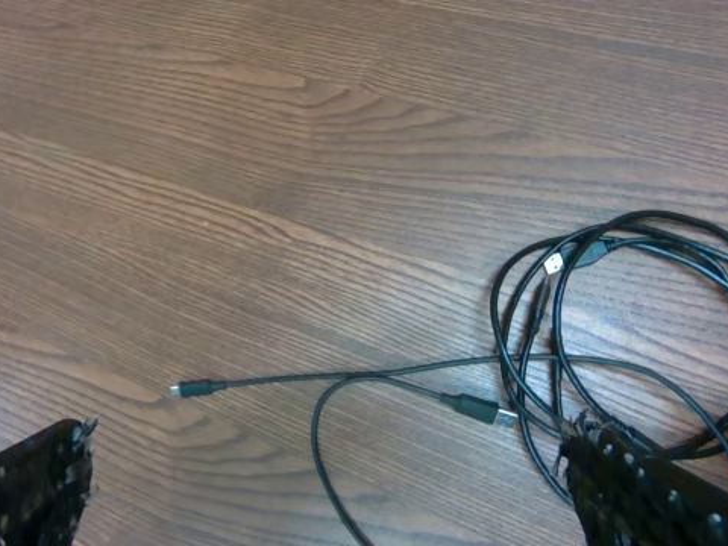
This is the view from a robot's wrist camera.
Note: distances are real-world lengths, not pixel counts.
(1) The spot at pixel <508, 408> from the spot at pixel <243, 423>, distance?
Solution: 18.9 cm.
(2) the spot at pixel <722, 449> or the spot at pixel <217, 232> nearer to camera
Solution: The spot at pixel <722, 449>.
(3) Where along the depth axis is the spot at pixel <558, 35>, counting from the camera?
Solution: 40.1 cm.
(4) Is the spot at pixel <70, 164> nearer the camera than the spot at pixel <508, 408> is?
Solution: No.
(5) Tell me how far into the scene the spot at pixel <284, 516> sits, measured from the camera.
Solution: 34.1 cm.
